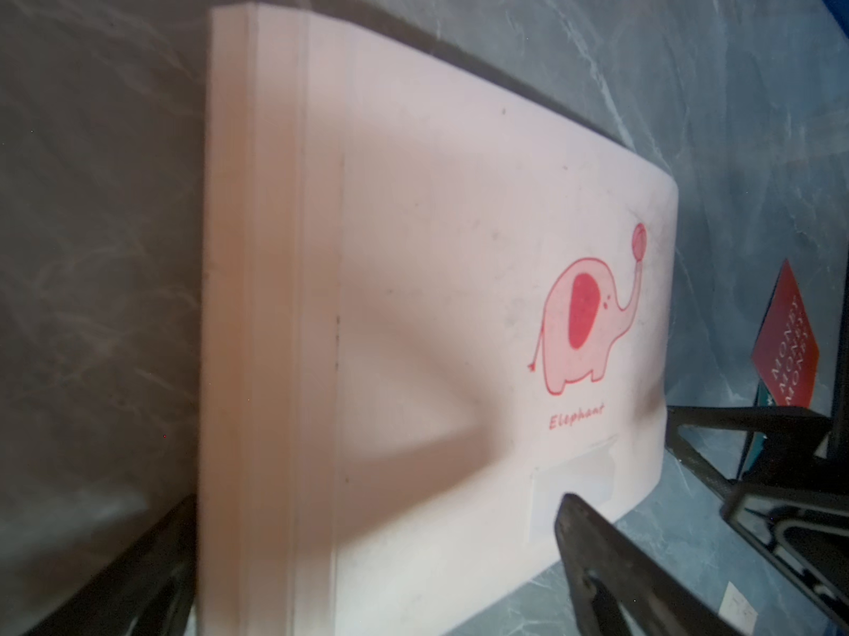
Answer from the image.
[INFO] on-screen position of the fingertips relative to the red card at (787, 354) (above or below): below
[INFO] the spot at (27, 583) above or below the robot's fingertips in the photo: below
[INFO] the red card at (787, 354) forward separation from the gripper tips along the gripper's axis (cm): 19.2
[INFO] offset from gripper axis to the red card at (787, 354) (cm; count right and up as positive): [34.1, -7.8]
